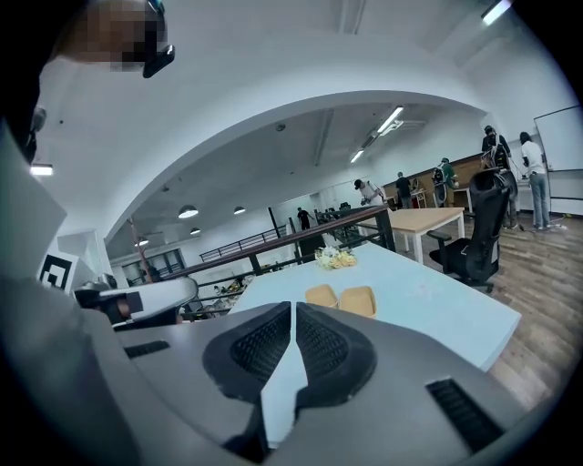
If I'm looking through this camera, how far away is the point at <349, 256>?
Close to 0.761 m.
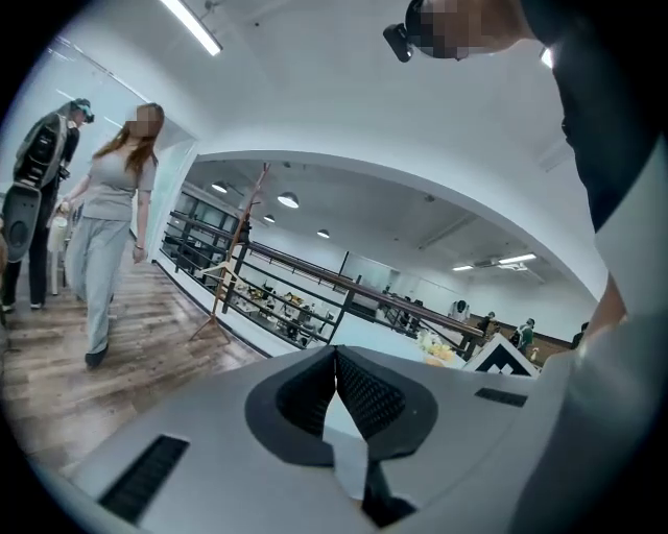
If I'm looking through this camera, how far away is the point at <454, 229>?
Close to 3.718 m.
